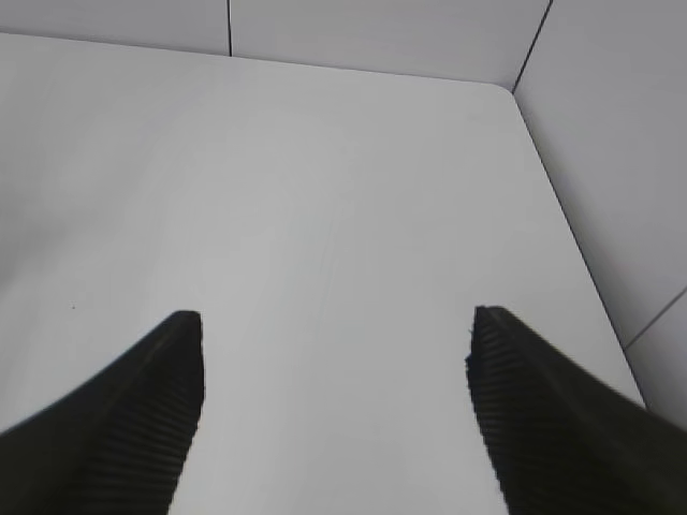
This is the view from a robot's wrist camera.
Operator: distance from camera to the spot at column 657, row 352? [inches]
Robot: 18.7in.
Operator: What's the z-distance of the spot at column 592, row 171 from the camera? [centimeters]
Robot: 57.3cm.
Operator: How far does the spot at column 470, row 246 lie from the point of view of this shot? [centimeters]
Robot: 52.4cm.
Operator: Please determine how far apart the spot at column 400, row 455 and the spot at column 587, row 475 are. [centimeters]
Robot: 33.5cm.
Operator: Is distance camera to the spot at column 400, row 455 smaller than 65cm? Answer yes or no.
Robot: Yes.
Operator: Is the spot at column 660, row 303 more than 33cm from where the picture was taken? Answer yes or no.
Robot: Yes.
